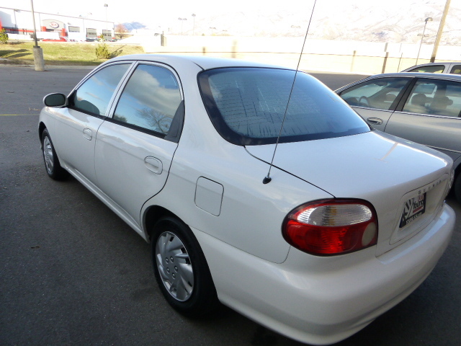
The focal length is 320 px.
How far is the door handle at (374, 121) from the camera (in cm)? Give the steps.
Endpoints: (366, 120), (383, 121)
Real size ~ 19.1 cm
Size in pixels = sqrt((383 - 366)**2 + (121 - 120)**2) = 17 px
Distance from the camera = focal length * real size / size in pixels = 320 * 19.1 / 17 = 359.5 cm
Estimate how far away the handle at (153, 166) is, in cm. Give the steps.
Endpoints: (144, 159), (162, 169)
Real size ~ 11.5 cm
Size in pixels = sqrt((162 - 144)**2 + (169 - 159)**2) = 21 px
Distance from the camera = focal length * real size / size in pixels = 320 * 11.5 / 21 = 175.2 cm
